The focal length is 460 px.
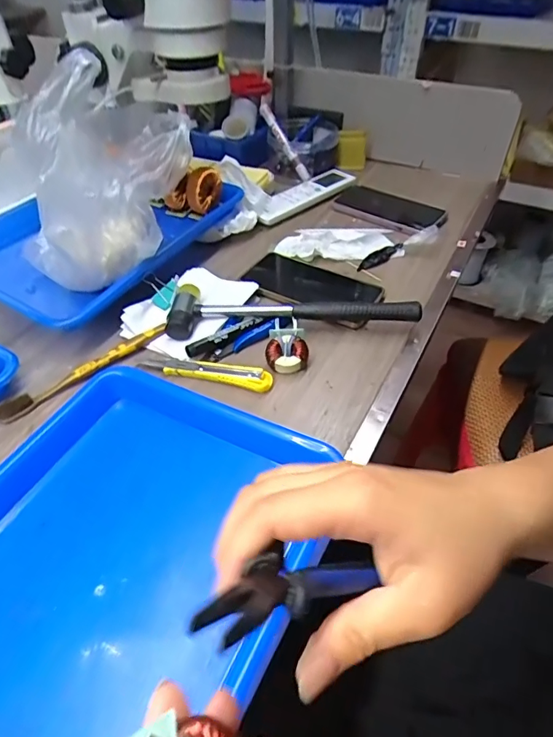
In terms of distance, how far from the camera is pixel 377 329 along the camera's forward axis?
50.5 cm

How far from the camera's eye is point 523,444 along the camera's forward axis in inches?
24.32

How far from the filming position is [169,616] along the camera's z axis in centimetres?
31.5

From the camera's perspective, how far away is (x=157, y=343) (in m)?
0.494

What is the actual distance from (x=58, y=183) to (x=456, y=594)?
16.92 inches

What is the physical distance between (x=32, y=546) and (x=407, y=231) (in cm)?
56.4

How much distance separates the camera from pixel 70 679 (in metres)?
0.292

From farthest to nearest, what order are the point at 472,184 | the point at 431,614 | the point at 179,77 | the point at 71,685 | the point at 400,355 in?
the point at 472,184, the point at 179,77, the point at 400,355, the point at 71,685, the point at 431,614

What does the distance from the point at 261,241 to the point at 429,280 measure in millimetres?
245

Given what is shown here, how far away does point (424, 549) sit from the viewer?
6.84 inches

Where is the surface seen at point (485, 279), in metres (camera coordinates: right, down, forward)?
(0.662, -0.284, 1.475)

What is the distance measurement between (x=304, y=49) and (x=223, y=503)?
2.454 ft

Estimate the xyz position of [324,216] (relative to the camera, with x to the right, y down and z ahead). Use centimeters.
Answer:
(7.1, -22.4, 68.5)

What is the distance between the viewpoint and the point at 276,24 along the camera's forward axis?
74.8 centimetres

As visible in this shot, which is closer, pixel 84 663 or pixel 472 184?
pixel 84 663

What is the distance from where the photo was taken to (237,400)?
451mm

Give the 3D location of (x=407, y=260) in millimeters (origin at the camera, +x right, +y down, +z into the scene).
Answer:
(169, -139, 601)

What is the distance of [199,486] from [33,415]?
187 mm

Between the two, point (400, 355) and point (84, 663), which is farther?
point (400, 355)

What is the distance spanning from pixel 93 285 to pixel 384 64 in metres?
1.315

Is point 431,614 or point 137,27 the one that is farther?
point 137,27

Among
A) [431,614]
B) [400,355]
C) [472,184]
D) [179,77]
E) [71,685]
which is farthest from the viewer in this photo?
[472,184]

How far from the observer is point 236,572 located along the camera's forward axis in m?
0.173
